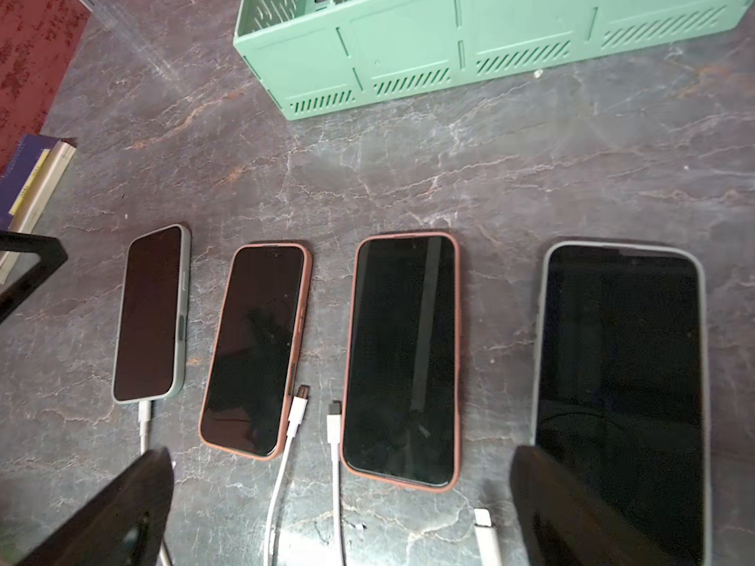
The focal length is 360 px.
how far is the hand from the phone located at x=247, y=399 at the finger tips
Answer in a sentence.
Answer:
The phone located at x=247, y=399 sits 19.3 cm from the gripper's fingertips.
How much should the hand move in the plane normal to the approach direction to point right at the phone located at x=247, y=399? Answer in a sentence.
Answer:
To line the gripper up with the phone located at x=247, y=399 in its own frame, it should move 6.8 cm to the left and 11.7 cm down.
